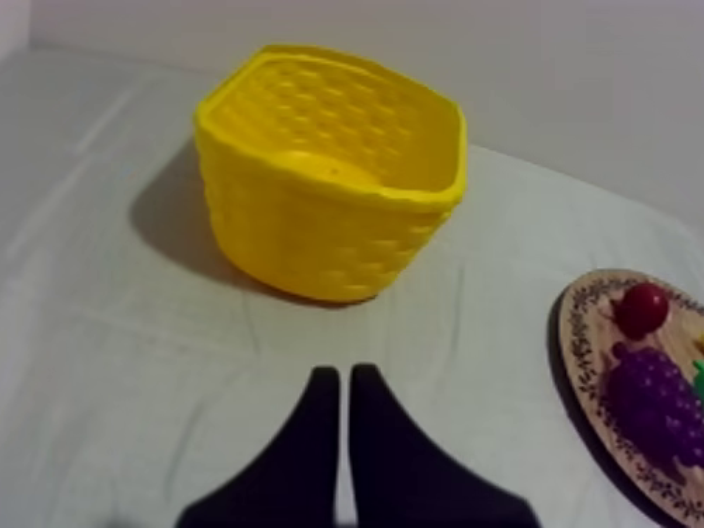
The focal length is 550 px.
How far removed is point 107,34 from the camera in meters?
0.63

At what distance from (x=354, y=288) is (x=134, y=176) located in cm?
23.7

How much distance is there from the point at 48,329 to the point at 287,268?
170 millimetres

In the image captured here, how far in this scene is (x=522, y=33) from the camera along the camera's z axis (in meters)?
0.61

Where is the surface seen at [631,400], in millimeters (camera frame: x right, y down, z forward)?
(216, 105, 370)

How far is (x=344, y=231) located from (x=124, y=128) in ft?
1.05

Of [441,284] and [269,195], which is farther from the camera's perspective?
[441,284]

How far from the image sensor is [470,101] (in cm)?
67.6

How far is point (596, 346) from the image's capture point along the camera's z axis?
44.6cm

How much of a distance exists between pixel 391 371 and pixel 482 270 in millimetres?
171

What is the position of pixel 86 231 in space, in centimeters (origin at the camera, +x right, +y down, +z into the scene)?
(-21.1, -2.7, 39.6)

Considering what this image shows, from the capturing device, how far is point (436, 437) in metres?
0.34

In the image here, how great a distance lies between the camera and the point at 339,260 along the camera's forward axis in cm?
36.1

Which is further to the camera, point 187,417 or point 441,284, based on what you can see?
point 441,284

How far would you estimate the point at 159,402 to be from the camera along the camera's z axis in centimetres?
30.4

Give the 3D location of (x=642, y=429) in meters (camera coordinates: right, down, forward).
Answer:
(0.222, 0.125, 0.357)

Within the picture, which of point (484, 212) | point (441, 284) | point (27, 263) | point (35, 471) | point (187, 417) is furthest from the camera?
point (484, 212)

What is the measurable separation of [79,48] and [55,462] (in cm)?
59.7

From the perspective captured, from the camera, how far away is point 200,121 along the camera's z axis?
1.096 ft

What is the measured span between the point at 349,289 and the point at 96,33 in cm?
52.9

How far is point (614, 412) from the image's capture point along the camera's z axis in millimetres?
380

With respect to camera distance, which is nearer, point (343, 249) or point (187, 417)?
point (187, 417)

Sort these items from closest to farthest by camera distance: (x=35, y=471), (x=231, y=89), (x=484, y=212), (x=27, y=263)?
(x=35, y=471) → (x=27, y=263) → (x=231, y=89) → (x=484, y=212)
